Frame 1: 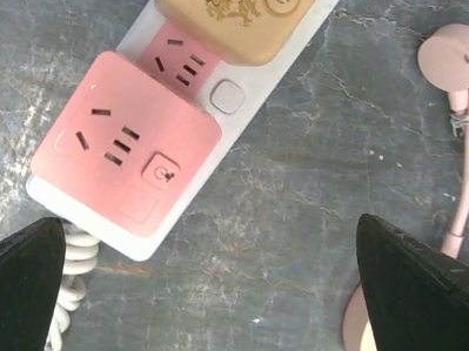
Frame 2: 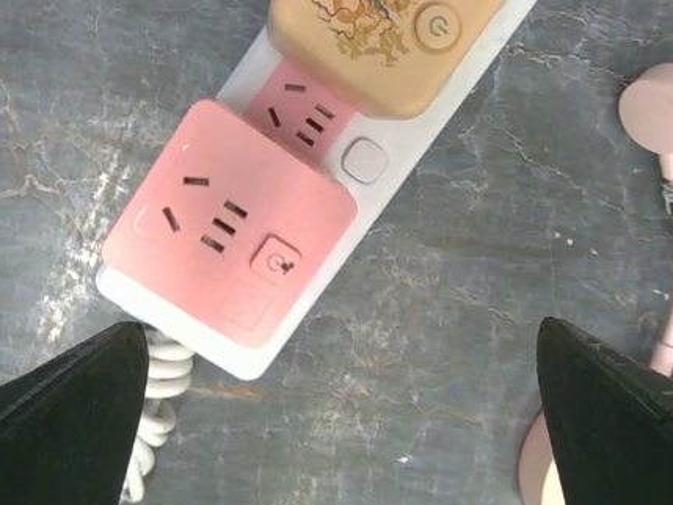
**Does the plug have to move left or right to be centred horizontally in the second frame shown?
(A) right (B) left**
A

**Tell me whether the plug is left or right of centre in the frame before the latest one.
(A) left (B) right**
A

